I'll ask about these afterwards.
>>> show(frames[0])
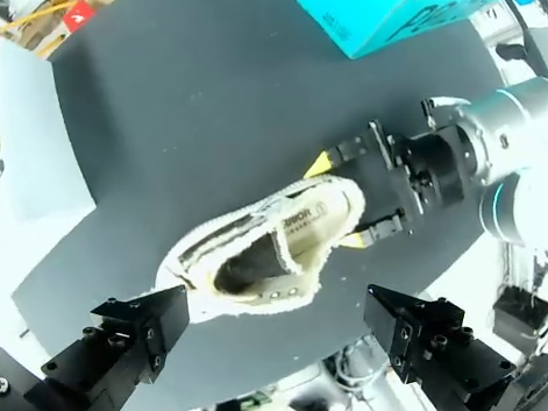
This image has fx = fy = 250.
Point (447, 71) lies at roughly 302 mm from the camera.
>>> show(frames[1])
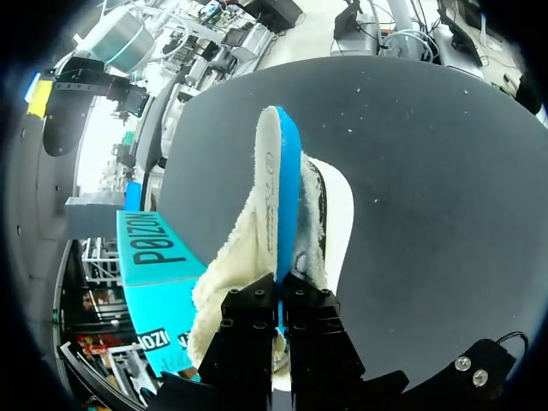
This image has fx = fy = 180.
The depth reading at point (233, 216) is 251 mm.
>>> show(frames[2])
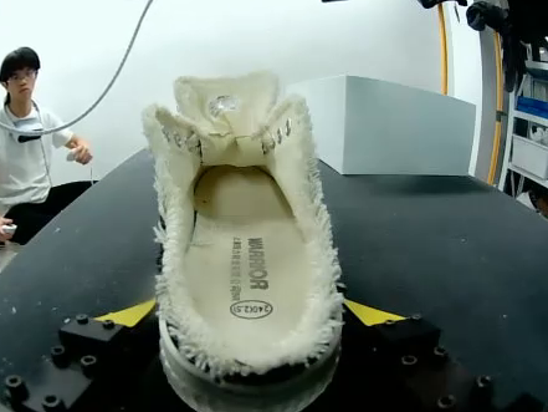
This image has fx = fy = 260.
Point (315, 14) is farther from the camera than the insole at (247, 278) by 965 mm.
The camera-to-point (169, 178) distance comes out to 113 mm.
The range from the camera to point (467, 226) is 220 mm.
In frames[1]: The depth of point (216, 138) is 299 mm.
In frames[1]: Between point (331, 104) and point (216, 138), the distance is 216 mm.
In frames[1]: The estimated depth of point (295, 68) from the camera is 200 mm.
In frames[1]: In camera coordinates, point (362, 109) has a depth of 147 mm.
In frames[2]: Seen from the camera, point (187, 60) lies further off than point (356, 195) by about 884 mm.
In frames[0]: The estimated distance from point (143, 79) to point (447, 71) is 482 mm.
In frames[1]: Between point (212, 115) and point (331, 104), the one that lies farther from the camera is point (212, 115).
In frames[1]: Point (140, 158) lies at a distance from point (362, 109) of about 1537 mm.
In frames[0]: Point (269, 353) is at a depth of 318 mm.
